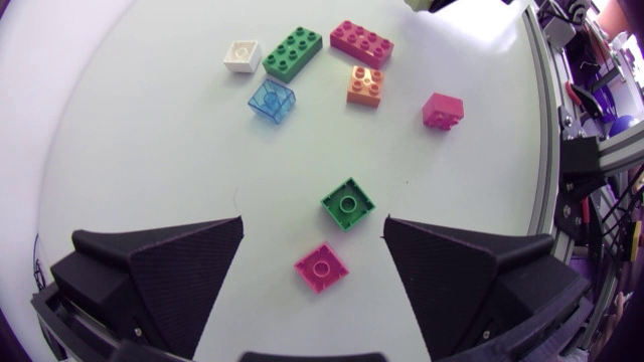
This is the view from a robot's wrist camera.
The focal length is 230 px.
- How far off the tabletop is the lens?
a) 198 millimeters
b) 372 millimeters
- a
